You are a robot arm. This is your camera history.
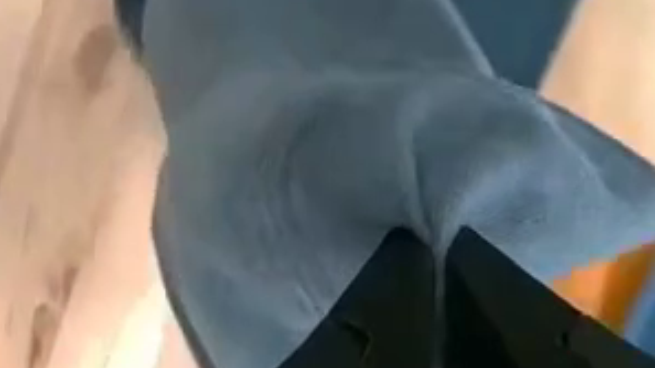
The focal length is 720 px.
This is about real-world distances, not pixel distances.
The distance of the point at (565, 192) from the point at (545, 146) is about 0.9 cm.
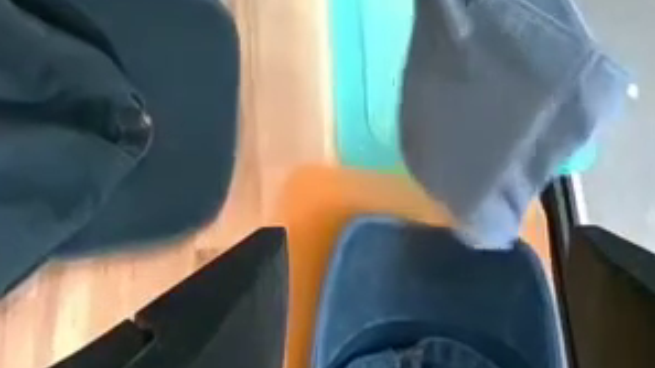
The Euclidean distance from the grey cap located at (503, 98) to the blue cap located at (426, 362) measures 18.6 cm.
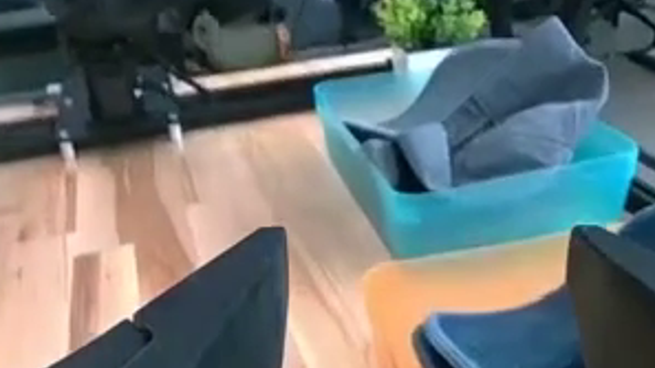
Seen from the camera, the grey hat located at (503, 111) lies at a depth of 59.5 cm.
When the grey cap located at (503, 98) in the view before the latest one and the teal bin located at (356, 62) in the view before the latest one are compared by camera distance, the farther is the teal bin.
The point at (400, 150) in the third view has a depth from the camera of 52.4 cm.
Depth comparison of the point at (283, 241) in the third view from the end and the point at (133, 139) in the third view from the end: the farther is the point at (133, 139) in the third view from the end.
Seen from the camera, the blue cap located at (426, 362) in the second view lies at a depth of 43.3 cm.
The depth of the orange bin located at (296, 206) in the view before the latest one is 49.5 cm.
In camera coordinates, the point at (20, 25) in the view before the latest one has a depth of 37.4 cm.
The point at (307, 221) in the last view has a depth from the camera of 58.0 cm.
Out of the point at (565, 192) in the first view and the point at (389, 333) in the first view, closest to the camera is the point at (389, 333) in the first view.
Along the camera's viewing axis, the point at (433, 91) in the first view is 11.3 cm out.
